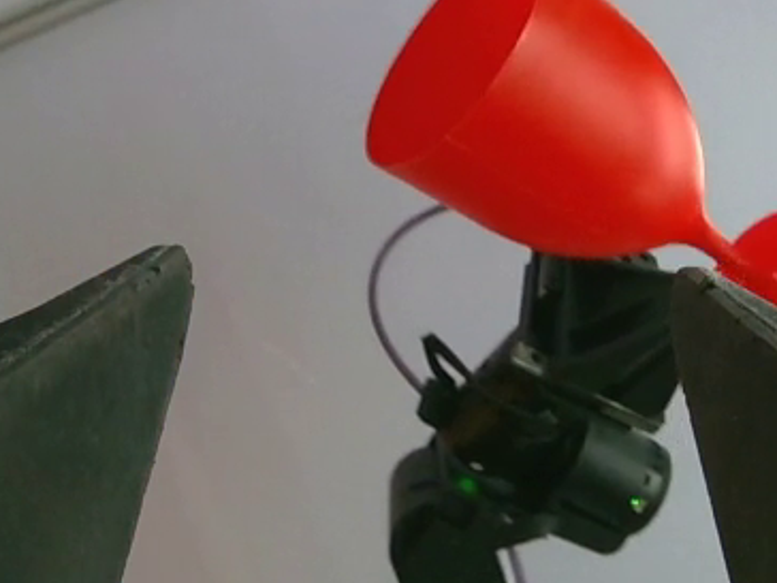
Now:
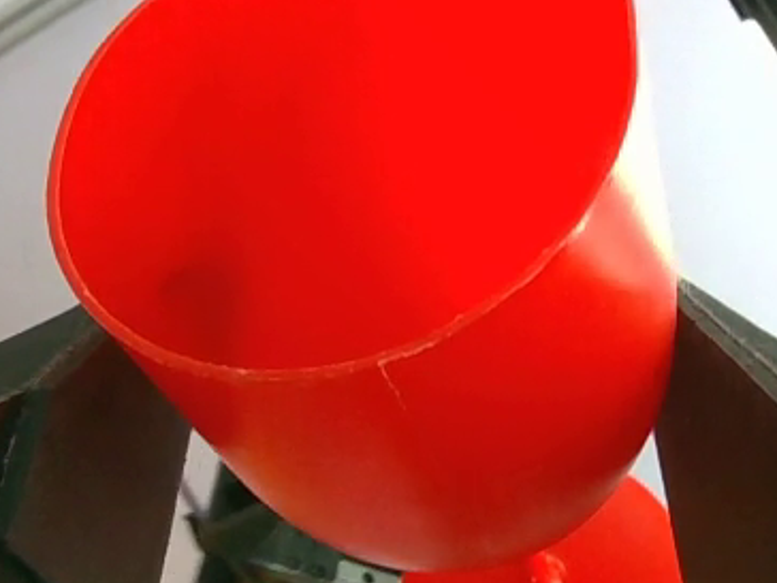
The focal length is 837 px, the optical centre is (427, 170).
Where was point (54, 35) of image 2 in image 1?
out of view
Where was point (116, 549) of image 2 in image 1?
on the gripper
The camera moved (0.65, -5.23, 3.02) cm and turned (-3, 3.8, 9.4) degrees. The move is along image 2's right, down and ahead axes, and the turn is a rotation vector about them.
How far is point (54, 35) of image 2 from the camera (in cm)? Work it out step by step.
Match in image 1: out of view, so can't triangulate
Depth by eye: about 83.3 cm
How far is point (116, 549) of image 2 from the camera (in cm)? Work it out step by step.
Match in image 1: it moves with the camera, so can't triangulate
Depth by eye: about 10.4 cm
